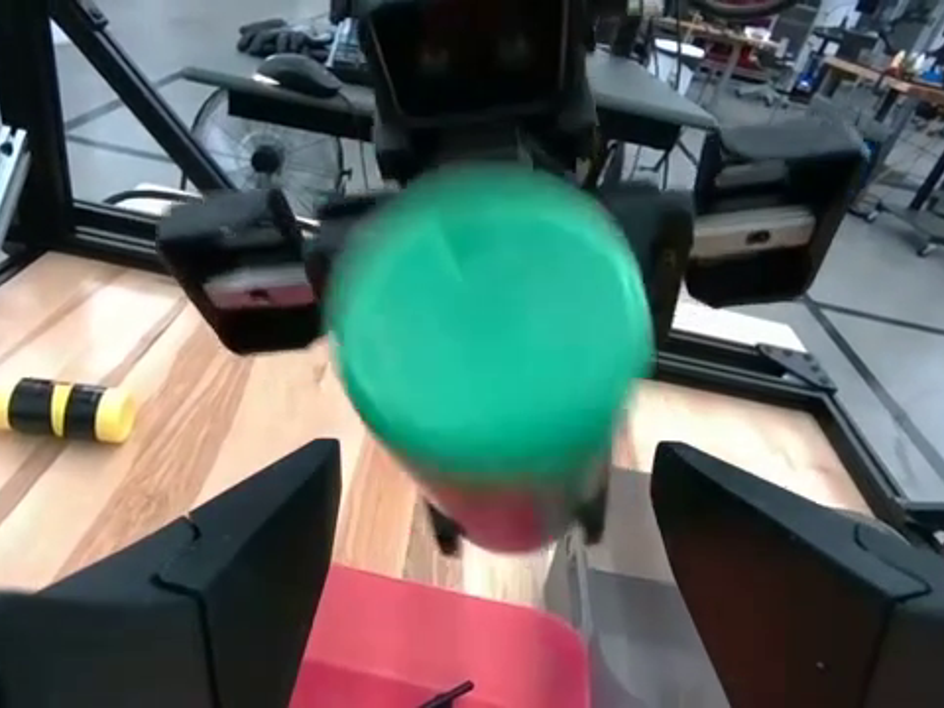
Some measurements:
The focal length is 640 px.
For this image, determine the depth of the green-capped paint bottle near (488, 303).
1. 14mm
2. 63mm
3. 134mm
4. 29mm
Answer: 2
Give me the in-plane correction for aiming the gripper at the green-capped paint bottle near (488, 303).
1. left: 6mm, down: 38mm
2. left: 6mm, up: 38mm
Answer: 2
